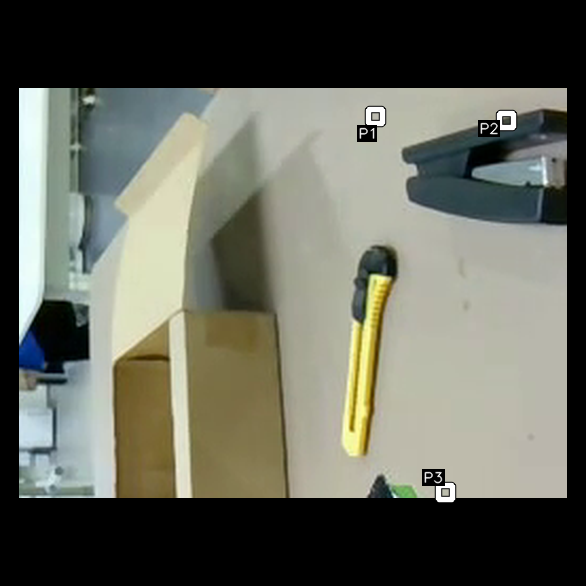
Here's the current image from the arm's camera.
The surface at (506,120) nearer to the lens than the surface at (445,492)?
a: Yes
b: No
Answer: a
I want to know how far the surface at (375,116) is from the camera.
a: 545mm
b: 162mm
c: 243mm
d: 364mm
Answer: a
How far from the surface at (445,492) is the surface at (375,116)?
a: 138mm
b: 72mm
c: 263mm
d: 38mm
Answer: c
